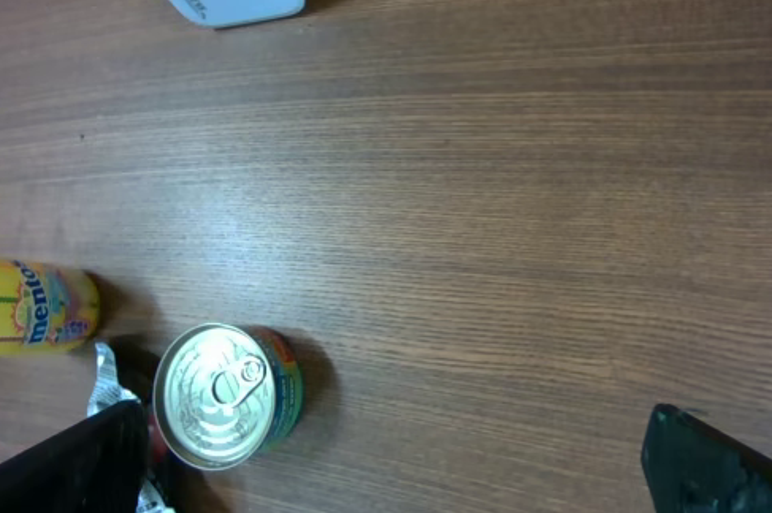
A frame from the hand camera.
Do you know how far the fingertips are from the round silver tin can?
(A) 199 mm
(B) 294 mm
(C) 134 mm
(D) 91 mm
-> A
